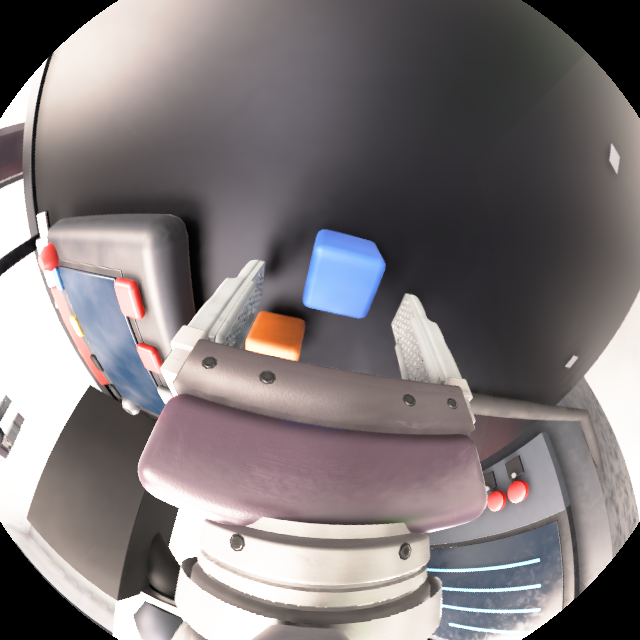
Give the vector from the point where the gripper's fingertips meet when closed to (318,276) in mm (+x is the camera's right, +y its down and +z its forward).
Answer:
(-9, -5, -34)

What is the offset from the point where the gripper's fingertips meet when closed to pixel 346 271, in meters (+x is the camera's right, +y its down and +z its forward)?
(0.005, -0.008, -0.036)

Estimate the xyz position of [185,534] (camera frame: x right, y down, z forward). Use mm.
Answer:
(-1446, 2306, 1348)

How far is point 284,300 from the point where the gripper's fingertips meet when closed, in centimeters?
4.4

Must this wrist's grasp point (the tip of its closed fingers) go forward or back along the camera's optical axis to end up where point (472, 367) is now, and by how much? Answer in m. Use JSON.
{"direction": "forward", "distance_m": 0.057}

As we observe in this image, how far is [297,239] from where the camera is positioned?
14.7cm

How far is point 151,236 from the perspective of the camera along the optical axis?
0.107 m

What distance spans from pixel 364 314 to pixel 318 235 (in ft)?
0.178

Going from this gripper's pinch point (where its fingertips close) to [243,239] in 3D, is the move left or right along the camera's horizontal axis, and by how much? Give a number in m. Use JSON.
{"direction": "left", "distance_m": 0.063}

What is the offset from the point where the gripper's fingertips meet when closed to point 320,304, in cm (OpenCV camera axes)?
(-0.8, 0.9, -2.3)

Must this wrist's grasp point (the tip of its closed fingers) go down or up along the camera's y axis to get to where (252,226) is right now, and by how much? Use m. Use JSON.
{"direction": "up", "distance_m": 0.046}

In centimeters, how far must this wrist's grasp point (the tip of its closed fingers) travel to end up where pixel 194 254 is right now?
11.3

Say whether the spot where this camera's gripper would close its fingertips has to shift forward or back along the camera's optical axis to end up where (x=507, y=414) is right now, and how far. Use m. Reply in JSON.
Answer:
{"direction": "forward", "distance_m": 0.072}

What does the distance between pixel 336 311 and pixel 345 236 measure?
0.047 metres

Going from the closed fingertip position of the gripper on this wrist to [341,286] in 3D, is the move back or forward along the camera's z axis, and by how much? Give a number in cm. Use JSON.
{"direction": "back", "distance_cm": 3.1}

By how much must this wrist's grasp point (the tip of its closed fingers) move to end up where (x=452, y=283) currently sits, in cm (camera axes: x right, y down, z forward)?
(9.4, -1.1, 0.3)

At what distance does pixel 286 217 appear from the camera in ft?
0.452

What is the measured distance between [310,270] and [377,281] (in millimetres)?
36

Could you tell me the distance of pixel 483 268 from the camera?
0.144 meters

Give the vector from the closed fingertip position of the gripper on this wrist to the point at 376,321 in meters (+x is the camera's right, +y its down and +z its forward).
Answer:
(0.037, 0.019, 0.030)
